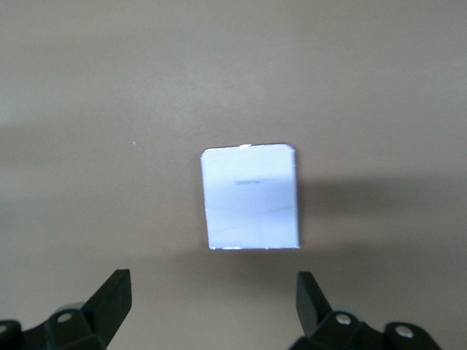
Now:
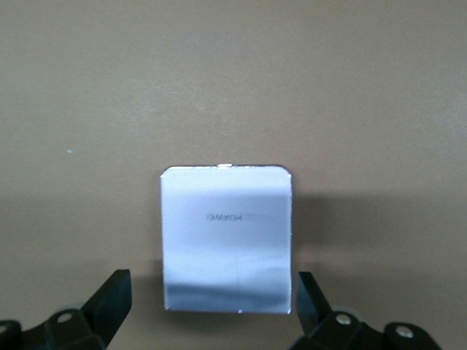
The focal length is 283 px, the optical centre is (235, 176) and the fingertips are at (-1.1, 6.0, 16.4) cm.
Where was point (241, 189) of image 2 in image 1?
[258, 162]
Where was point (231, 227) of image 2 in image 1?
[253, 189]
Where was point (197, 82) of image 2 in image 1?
[221, 86]
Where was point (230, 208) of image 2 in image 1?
[251, 176]
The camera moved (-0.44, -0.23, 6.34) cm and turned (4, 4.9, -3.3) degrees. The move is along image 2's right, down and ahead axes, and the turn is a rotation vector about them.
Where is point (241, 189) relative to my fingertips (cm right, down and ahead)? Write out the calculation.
In image 1: (258, 162)
Lens distortion: small
Without the rotation = (258, 162) rotated by (-4, -4.9, 3.3) degrees = (234, 182)
Disparity in x = 234 − 241 = -7 px, too small to triangulate
Estimated depth ≈ 15.6 cm
Right of the camera = (x − centre x) × depth / focal length = (241 − 235) × 15.6 / 283 = 0.3 cm
Down from the camera = (y − centre y) × depth / focal length = (189 − 176) × 15.6 / 283 = 0.7 cm
From the fingertips = (right, down, depth) − fingertips = (0.3, 0.7, 15.6) − (-1.1, 6.0, 16.4) = (1.4, -5.3, -0.8) cm
Between the fingers? no
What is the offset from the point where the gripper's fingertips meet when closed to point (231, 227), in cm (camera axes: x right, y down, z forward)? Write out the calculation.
In image 1: (253, 189)
Lens distortion: small
Without the rotation = (253, 189) rotated by (-4, -4.9, 3.3) degrees = (227, 209)
Disparity in y = 209 − 227 = -18 px
Pixels from centre = 209 − 176 = 33 px
Depth = (focal length × move down − pixels from centre × move ahead) / disparity = (283 × (-0.23) − 33 × 6.34) / (-18) = (-65.09 − 209.22) / (-18) = -274.31 / (-18) = 15.2 cm
Right of the camera = (x − centre x) × depth / focal length = (231 − 235) × 15.2 / 283 = -0.2 cm
Down from the camera = (y − centre y) × depth / focal length = (227 − 176) × 15.2 / 283 = 2.7 cm
From the fingertips = (right, down, depth) − fingertips = (-0.2, 2.7, 15.2) − (-1.1, 6.0, 16.4) = (0.9, -3.3, -1.2) cm
Between the fingers? no
